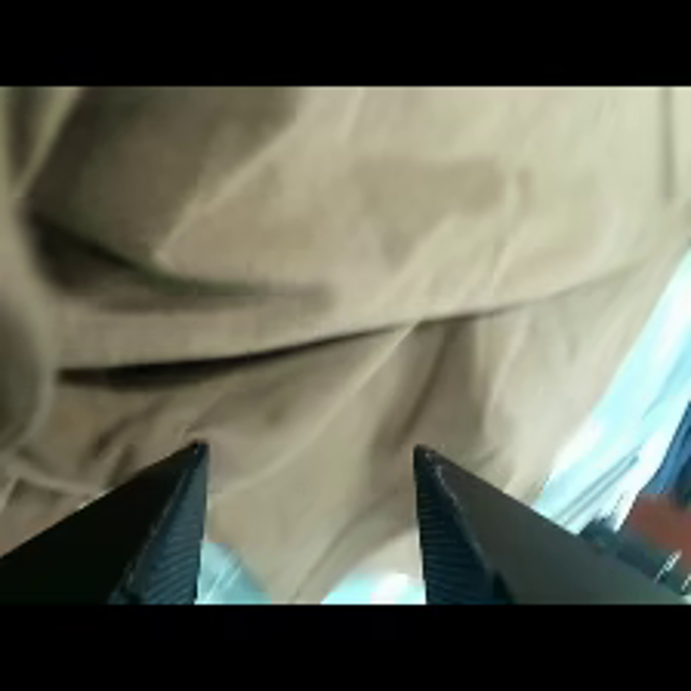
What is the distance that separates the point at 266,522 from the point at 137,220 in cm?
14.0

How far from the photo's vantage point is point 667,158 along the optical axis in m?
0.411

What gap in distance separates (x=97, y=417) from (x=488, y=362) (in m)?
0.213

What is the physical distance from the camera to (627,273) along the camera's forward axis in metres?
0.443

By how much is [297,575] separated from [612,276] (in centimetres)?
25.3

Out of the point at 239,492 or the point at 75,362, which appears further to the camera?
the point at 239,492

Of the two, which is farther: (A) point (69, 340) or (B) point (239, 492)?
(B) point (239, 492)

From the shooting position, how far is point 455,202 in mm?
268

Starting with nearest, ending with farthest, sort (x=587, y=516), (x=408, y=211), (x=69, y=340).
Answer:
(x=69, y=340), (x=408, y=211), (x=587, y=516)

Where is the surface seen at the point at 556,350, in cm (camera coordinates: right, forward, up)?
(13.1, 41.5, 0.4)

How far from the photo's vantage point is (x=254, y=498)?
0.852ft

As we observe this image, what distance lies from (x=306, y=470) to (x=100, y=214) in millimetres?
143

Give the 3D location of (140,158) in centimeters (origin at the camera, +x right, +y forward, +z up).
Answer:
(-4.0, 16.4, 4.4)

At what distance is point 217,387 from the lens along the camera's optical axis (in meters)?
0.219

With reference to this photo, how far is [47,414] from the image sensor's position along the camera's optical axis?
0.583 feet

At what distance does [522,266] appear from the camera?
1.076ft

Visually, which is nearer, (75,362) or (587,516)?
(75,362)

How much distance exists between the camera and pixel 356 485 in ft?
1.017

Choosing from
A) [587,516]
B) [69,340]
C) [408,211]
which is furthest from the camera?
[587,516]

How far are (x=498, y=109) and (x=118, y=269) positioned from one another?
0.156 metres

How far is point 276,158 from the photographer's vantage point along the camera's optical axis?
193 millimetres

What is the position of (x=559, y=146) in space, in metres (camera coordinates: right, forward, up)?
(0.099, 0.310, 0.088)

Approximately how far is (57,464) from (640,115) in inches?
12.39
